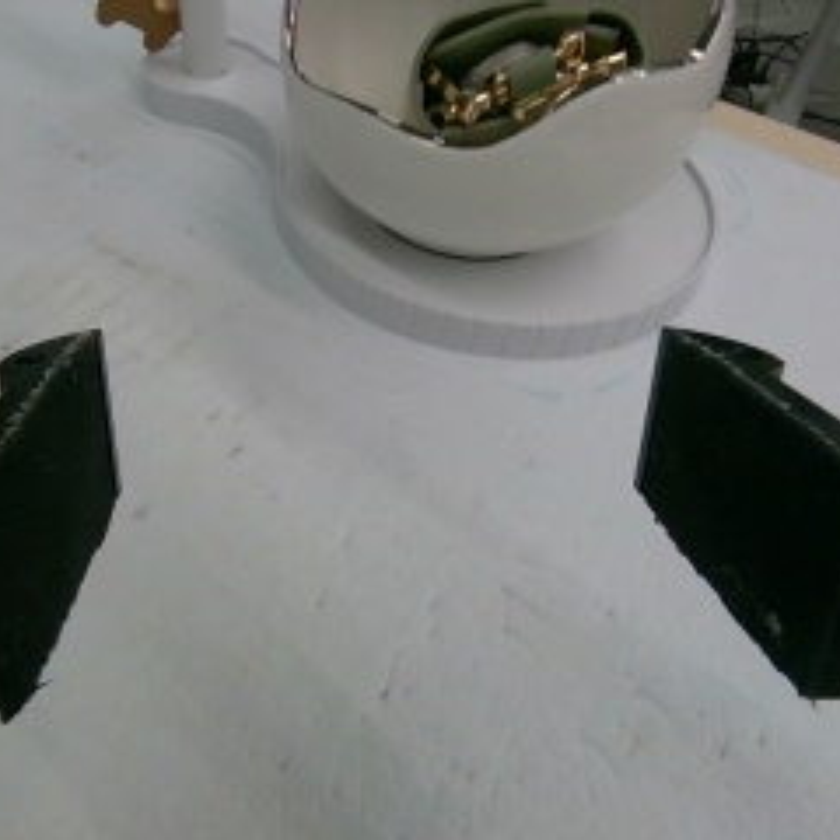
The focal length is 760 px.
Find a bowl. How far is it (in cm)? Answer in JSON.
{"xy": [502, 183], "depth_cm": 20.5}
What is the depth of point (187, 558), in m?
0.196
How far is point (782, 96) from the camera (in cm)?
151.4
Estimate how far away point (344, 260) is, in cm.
25.6
